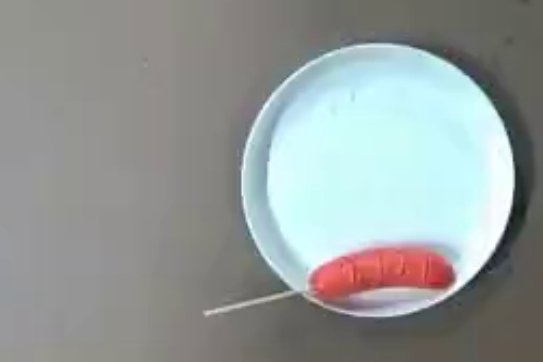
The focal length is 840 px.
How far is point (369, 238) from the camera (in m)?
0.582
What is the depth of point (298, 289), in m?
0.580
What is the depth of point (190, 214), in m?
0.589
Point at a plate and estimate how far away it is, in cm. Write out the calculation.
Location: (380, 145)
Endpoints: (242, 179), (513, 179)
Apparent size = 513 - 242 = 271 px
Real size ≈ 18.3 cm
Depth = focal length * real size / apparent size = 840 * 18.3 / 271 = 56.7 cm
